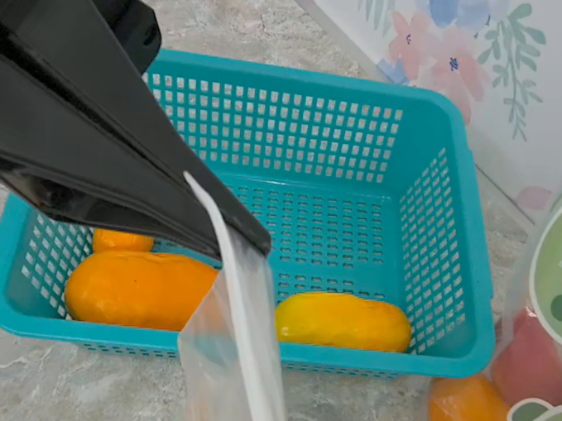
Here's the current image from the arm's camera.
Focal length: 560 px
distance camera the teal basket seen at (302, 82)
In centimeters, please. 52.1 cm
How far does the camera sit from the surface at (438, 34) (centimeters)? 64.1 cm
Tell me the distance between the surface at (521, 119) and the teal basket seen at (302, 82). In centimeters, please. 24.4 cm
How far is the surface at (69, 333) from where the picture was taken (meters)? 0.354 m
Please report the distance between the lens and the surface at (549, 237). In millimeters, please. 340 mm
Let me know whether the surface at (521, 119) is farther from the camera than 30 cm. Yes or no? Yes
